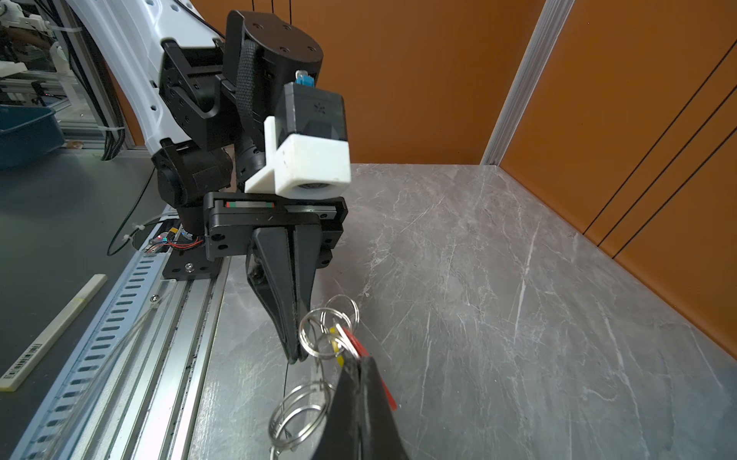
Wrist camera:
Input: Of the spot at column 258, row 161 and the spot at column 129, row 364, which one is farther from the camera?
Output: spot at column 129, row 364
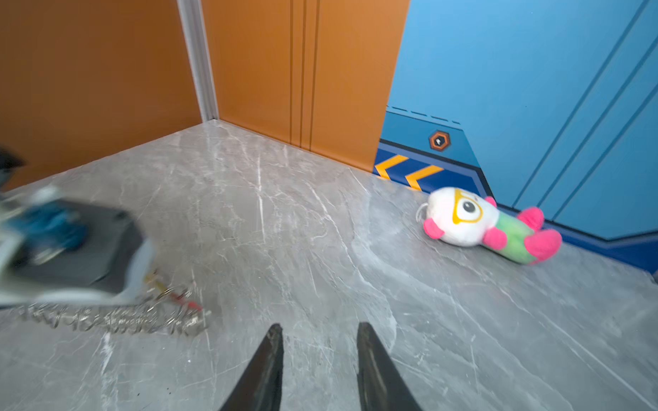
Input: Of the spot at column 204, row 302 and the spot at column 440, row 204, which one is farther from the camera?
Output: spot at column 440, row 204
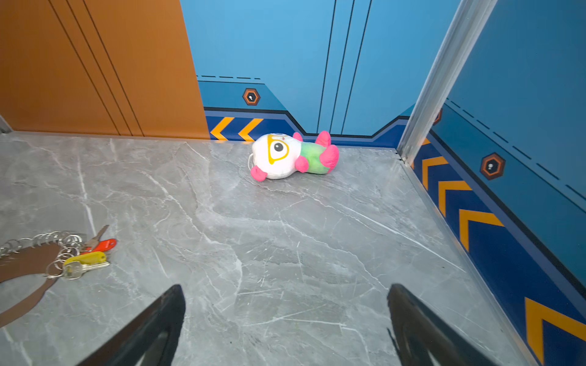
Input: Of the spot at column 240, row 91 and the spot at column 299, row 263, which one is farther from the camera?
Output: spot at column 240, row 91
